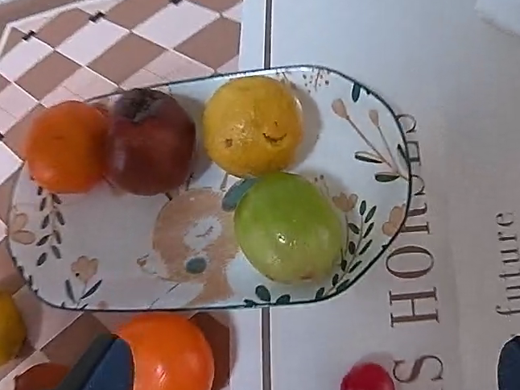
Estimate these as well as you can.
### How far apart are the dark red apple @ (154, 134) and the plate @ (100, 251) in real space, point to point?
Around 9.5 cm.

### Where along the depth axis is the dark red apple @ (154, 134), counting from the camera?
Roughly 27.8 cm from the viewpoint.

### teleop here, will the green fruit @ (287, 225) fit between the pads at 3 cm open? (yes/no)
No

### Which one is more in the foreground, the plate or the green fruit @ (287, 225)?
The closer one is the green fruit.

